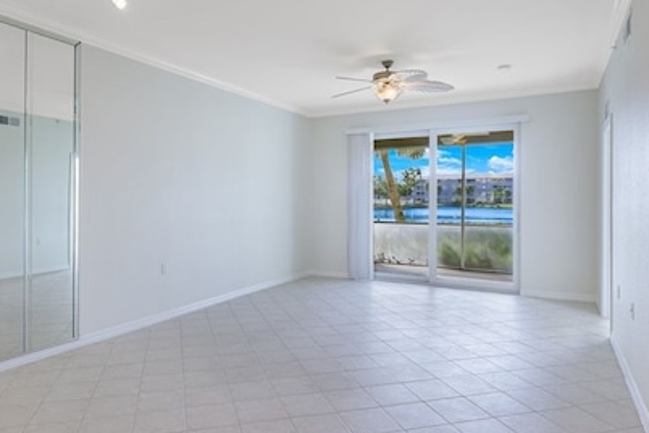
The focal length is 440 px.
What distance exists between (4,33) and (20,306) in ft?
7.45

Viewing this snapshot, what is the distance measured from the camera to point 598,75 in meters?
5.46

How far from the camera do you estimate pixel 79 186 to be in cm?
375

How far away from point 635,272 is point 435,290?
367 cm

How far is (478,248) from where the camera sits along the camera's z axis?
686 cm

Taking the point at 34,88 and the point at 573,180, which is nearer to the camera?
the point at 34,88

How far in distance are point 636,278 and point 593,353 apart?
135 cm

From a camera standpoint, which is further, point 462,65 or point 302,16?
point 462,65

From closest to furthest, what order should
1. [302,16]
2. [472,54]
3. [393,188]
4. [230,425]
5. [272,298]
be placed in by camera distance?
[230,425] < [302,16] < [472,54] < [272,298] < [393,188]

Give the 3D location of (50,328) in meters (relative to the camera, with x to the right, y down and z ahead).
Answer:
(-2.40, 0.98, 3.70)

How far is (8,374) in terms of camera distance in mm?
3225

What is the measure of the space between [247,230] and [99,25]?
3.28 m

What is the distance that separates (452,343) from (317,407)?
183cm

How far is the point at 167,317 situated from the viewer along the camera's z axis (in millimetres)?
4743

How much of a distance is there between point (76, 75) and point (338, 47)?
7.99ft

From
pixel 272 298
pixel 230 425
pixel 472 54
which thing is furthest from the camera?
pixel 272 298

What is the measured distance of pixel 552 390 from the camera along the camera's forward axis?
3261mm

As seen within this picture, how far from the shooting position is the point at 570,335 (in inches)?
179

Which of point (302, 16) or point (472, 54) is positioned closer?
point (302, 16)

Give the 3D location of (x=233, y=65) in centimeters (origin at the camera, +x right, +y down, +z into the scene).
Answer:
(-103, -168, 478)

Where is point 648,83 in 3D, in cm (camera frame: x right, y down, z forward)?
(179, -75, 262)

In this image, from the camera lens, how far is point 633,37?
10.0 feet

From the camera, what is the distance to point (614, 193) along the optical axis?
159 inches
